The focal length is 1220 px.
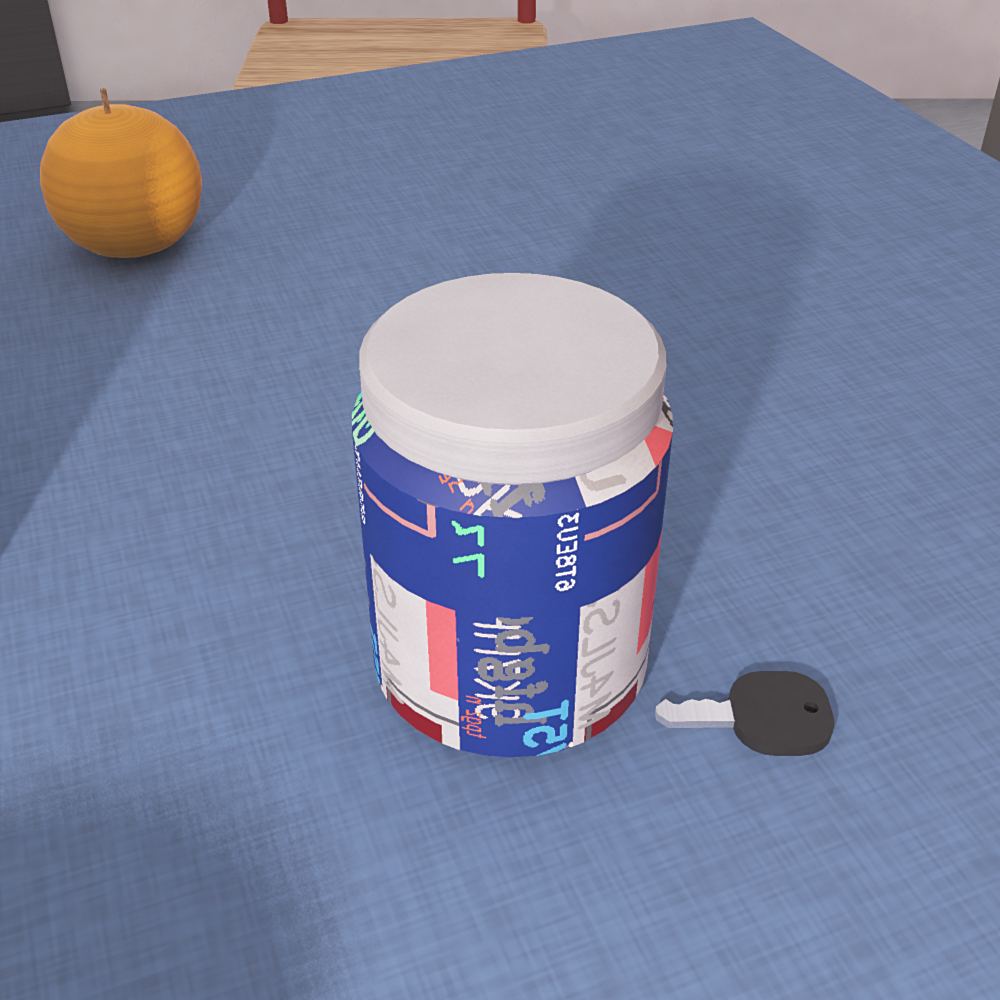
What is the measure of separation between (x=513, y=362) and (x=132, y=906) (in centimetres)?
15.8

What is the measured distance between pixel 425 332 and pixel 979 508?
21.8cm

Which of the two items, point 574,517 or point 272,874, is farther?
point 272,874

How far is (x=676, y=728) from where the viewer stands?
1.096 feet

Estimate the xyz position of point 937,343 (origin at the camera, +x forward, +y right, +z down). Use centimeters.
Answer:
(48.6, 17.5, -6.2)

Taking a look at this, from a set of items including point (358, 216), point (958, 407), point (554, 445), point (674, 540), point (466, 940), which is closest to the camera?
point (554, 445)

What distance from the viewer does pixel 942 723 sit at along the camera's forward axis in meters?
0.335

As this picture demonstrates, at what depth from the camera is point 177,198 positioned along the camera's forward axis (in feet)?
1.690

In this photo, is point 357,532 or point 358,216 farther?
point 358,216

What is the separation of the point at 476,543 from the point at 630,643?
0.204 feet

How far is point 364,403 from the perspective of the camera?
283mm

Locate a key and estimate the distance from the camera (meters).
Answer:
(763, 713), 0.333 meters

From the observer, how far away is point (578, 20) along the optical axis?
272.1cm

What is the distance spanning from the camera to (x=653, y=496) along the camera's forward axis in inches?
11.29

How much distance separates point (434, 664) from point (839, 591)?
0.464 feet

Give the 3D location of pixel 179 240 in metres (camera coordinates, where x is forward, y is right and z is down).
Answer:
(0.554, -0.146, -0.118)

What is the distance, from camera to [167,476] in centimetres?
42.0

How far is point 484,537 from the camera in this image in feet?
0.889
